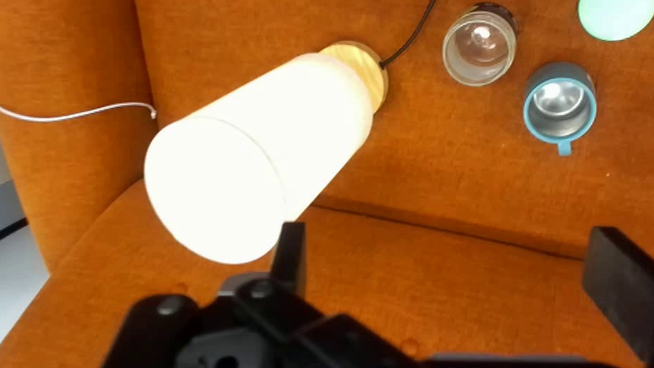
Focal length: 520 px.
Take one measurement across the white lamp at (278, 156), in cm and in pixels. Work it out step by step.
Actual span ~ 14.3 cm
Endpoints: (241, 86), (305, 207)
Span in pixels = sqrt((305 - 241)**2 + (207 - 86)**2) = 137 px
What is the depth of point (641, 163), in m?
0.710
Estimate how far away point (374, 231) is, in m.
0.874
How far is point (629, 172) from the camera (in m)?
0.721
